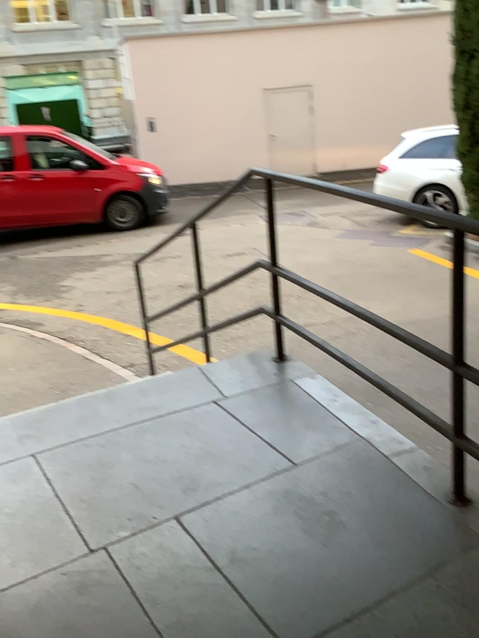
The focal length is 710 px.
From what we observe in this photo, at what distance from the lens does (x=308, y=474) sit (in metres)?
2.55

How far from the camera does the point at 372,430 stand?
9.07 ft

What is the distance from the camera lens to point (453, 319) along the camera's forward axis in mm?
2120

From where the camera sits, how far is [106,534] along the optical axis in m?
2.33

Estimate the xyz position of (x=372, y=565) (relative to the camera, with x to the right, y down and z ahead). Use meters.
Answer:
(0.38, 0.70, 2.07)

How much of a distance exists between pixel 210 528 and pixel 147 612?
38 centimetres

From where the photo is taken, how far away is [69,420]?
309 cm

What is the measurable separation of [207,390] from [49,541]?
3.62ft

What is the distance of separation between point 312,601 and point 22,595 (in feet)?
2.69

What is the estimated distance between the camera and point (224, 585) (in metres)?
2.05

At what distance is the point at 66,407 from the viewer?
10.5 feet

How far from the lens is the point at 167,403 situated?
3160 millimetres

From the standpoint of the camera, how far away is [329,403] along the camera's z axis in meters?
3.00

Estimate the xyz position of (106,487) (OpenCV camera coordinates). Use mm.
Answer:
(-468, 595, 2585)

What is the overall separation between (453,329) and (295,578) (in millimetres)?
849

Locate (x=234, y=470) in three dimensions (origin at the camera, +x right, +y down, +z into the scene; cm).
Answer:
(-2, 55, 261)
